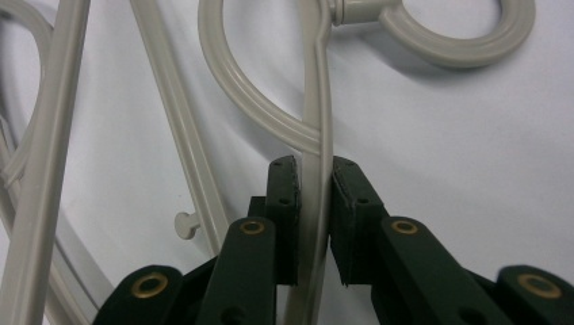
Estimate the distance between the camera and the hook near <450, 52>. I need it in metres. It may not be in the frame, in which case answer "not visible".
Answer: 0.093 metres
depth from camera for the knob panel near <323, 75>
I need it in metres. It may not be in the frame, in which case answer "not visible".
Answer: not visible
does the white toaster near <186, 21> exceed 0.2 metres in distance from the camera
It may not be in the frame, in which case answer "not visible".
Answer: not visible
